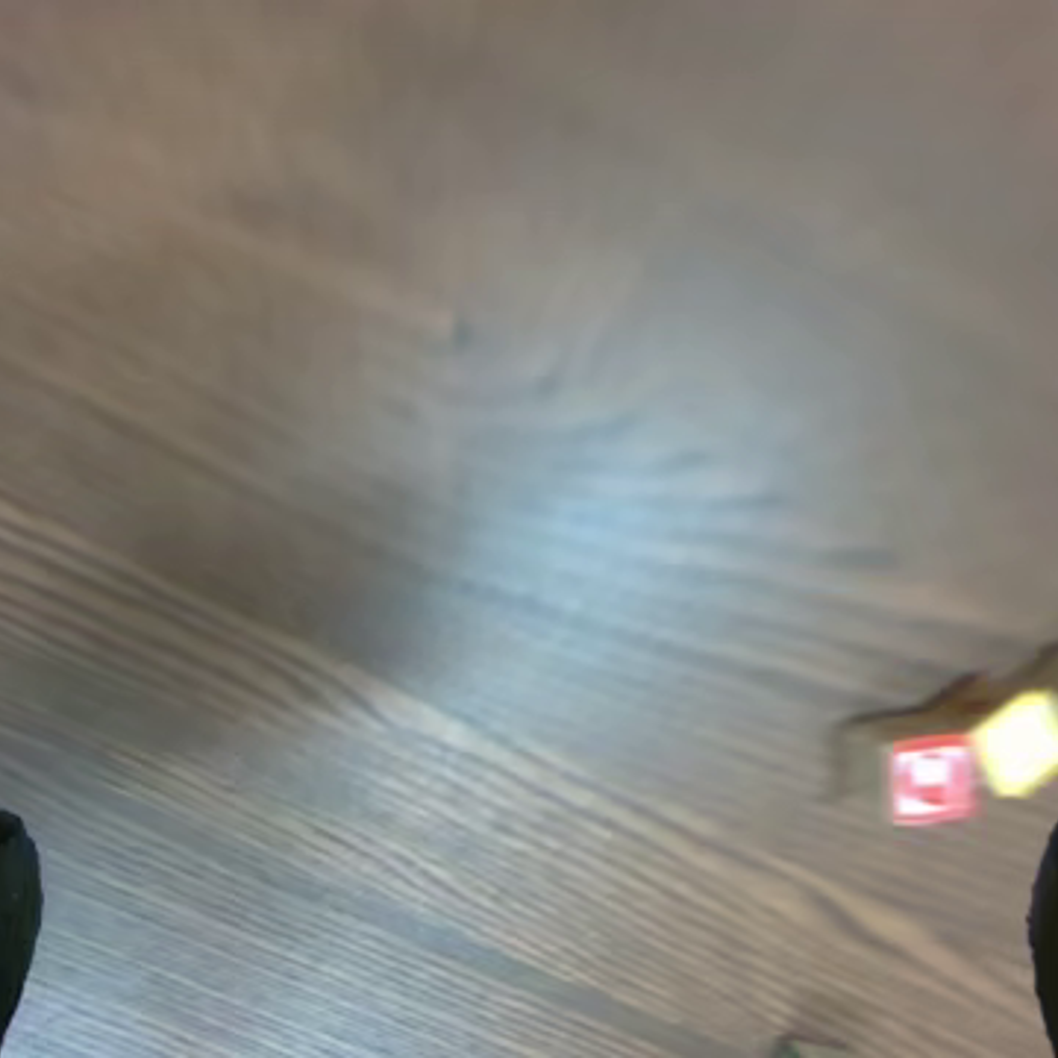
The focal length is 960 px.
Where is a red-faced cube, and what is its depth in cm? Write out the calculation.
Pixel: (933, 762)
Edge pixels: (931, 739), (931, 824)
Size in the image = 824 − 739 = 85 px
Actual size ≈ 3.0 cm
Depth = focal length × actual size / size in the image = 960 × 3.0 / 85 = 33.9 cm
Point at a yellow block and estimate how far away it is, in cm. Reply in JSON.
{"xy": [1030, 747], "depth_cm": 33.0}
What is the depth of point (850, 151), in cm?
33.9
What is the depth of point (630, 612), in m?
0.33
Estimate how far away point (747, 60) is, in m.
0.33
